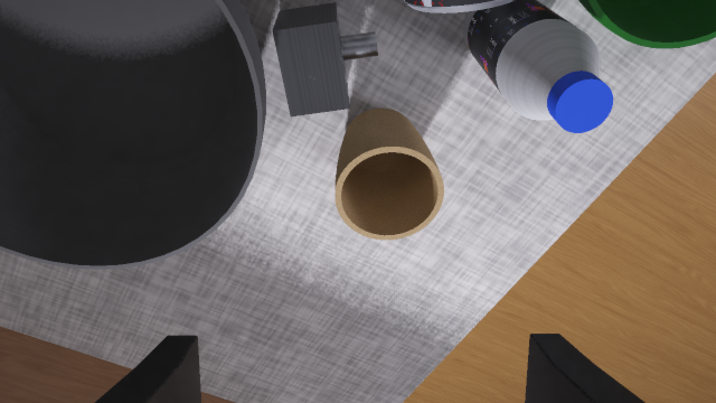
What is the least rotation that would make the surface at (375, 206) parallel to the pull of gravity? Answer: 5°
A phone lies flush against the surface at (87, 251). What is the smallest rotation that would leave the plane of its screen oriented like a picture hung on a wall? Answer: 2°
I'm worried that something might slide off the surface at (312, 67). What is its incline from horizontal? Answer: 0°
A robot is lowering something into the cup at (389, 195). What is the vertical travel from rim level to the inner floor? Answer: 8 centimeters
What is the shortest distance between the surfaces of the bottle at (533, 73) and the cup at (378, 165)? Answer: 6 centimeters
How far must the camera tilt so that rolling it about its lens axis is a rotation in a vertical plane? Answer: 58°
